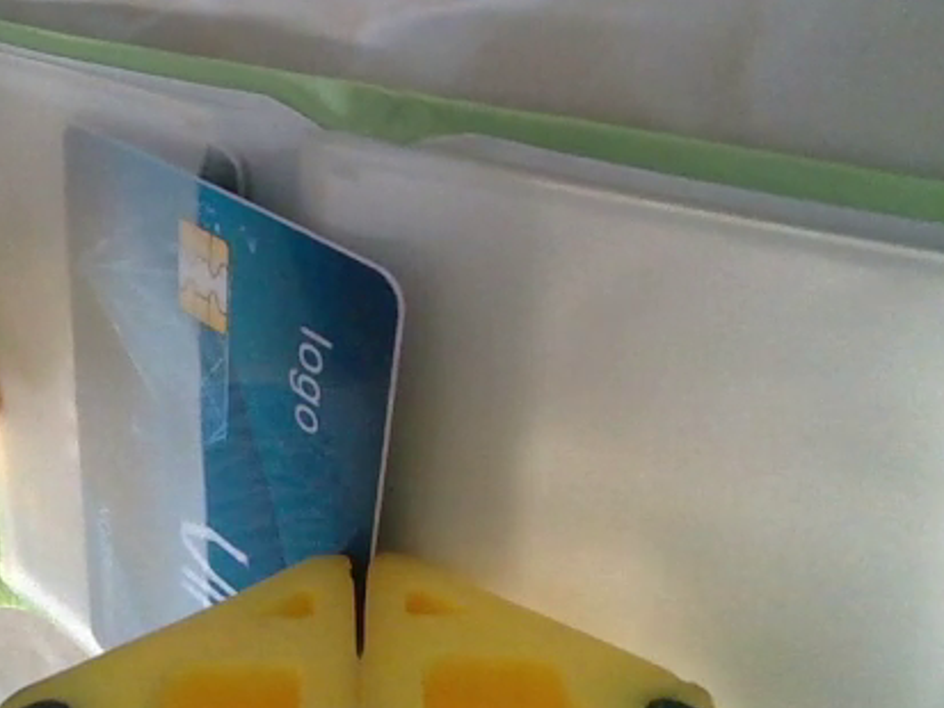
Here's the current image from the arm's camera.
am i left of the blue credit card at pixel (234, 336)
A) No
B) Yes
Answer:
A
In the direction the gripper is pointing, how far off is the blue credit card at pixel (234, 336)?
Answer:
0.019 m.
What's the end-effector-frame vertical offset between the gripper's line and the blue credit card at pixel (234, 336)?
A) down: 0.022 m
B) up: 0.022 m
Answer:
B
